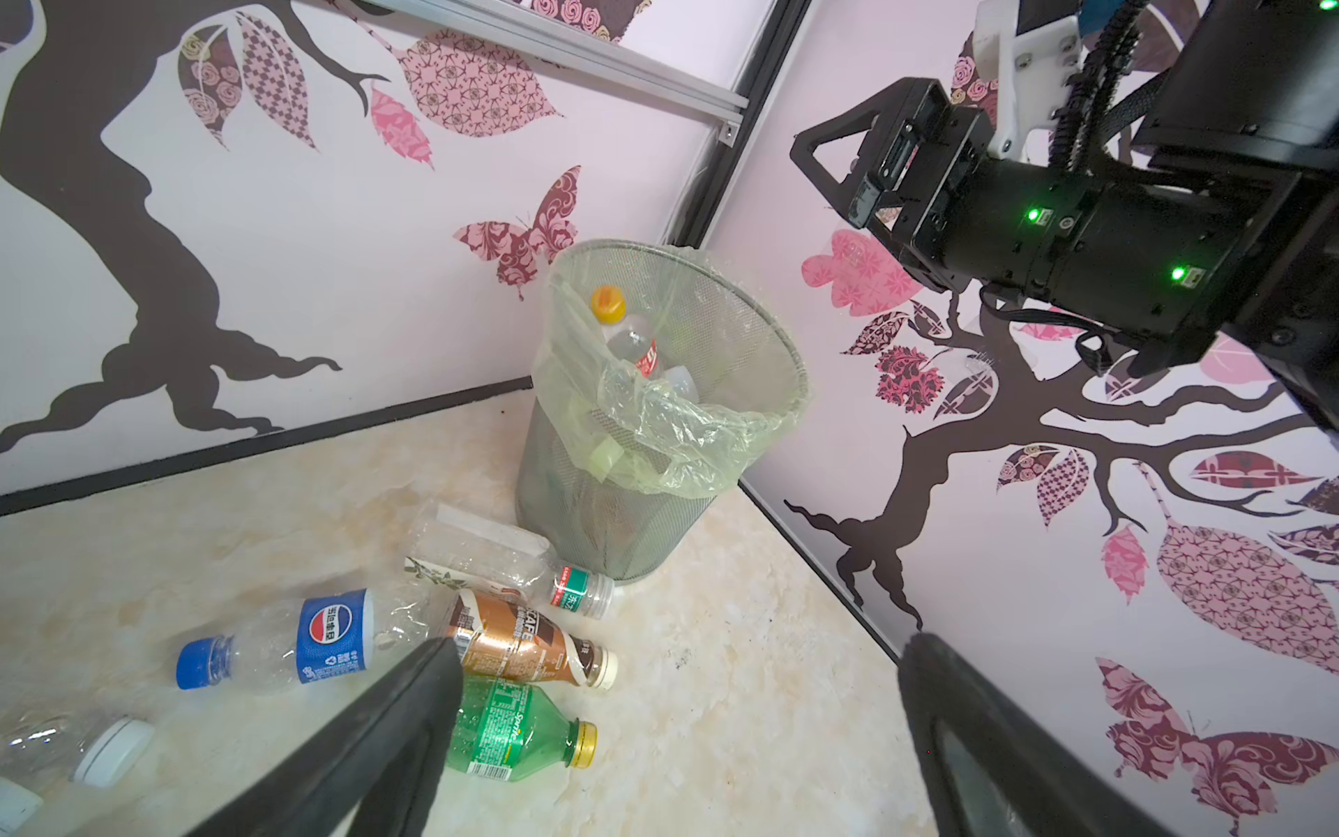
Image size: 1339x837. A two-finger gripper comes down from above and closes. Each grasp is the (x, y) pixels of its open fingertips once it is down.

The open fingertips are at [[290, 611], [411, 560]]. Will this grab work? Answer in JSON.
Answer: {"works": false, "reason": "slips"}

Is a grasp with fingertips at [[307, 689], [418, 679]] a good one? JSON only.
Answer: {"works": false, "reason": "slips"}

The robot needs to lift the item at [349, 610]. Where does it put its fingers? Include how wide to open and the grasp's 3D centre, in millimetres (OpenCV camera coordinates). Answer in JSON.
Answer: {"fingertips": [[282, 650], [389, 632]], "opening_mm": 70, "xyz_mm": [-272, 182, 375]}

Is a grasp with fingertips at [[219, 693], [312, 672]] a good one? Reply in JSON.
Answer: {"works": false, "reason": "finger_hits_object"}

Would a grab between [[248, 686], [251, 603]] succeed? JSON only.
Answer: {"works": false, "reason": "slips"}

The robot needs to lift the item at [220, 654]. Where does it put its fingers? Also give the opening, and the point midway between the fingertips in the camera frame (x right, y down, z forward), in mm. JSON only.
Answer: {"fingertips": [[161, 678], [250, 654]], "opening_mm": 47, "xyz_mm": [-352, 188, 350]}

